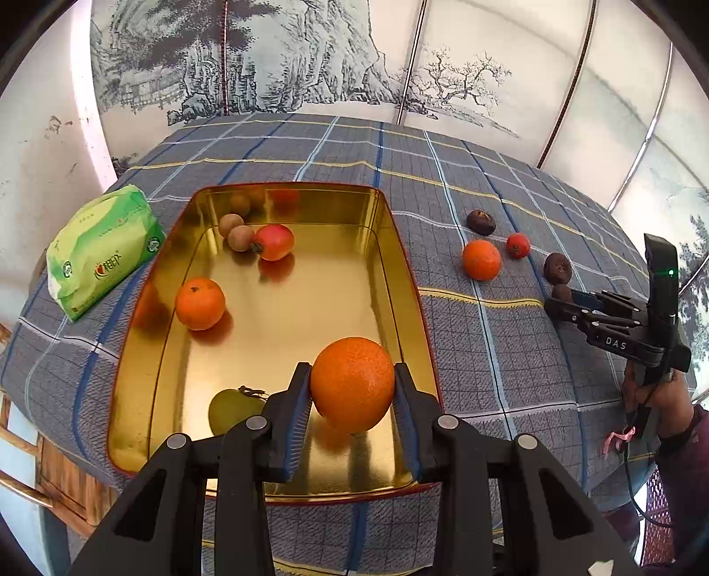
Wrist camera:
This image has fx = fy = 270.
Q: Is the spot at [418, 319] or is the spot at [416, 247] the farther one from the camera? Tell me briefly.
A: I'd go with the spot at [416, 247].
Q: Estimate how far from the lens the spot at [246, 157] is. Report lengths in cm. No need to be exact. Tell me briefly.
A: Roughly 35 cm from the viewpoint.
Q: Depth estimate for the spot at [512, 421], please. Report lengths in cm. No need to be exact. Tell me briefly.
A: Roughly 16 cm from the viewpoint.
Q: Out of the spot at [475, 230] and the spot at [380, 83], which one is the farther away? Tell me briefly.
A: The spot at [380, 83] is deeper.
Q: The spot at [512, 421] to the spot at [246, 157], how far? Report lengths in cm. No need to be exact. Tell me briefly.
A: About 46 cm.
Q: Taking depth into account, what's the distance between the spot at [418, 319] and the spot at [416, 247]? Report lengths in cm. No need to be exact. Tell me briefly.
A: They're about 13 cm apart.
Q: Depth of the spot at [517, 103] from the viewer? Report lengths in cm. No need to be exact. Tell me briefly.
A: Roughly 53 cm.
